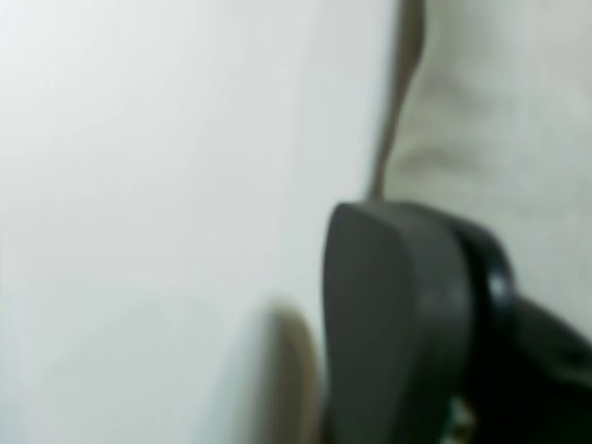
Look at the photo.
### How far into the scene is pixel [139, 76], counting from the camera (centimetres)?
roughly 12.9 centimetres

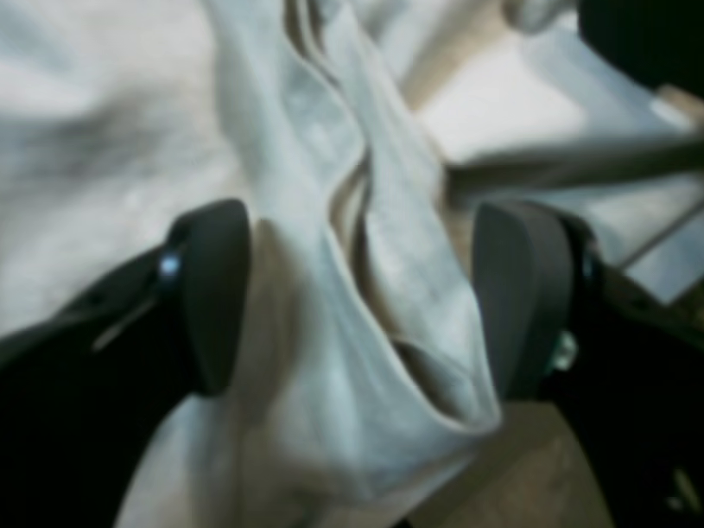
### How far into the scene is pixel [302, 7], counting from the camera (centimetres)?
roughly 13.7 centimetres

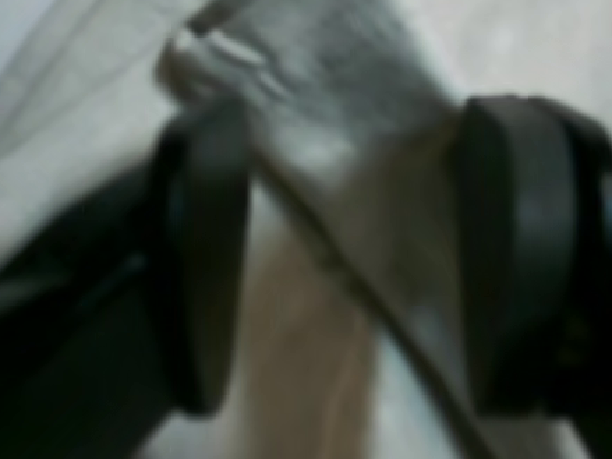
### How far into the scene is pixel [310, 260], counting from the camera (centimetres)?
roughly 14.7 centimetres

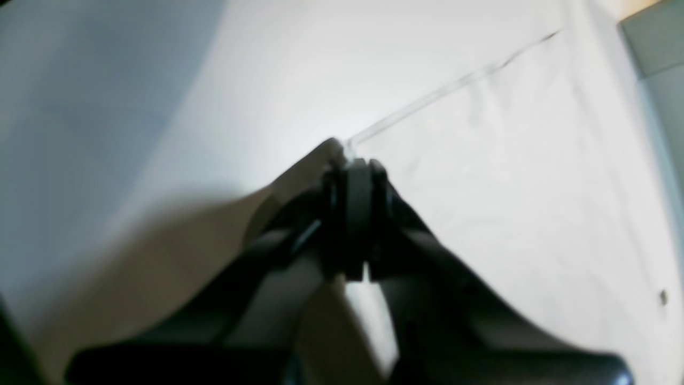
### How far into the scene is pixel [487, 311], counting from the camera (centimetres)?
roughly 5.6 centimetres

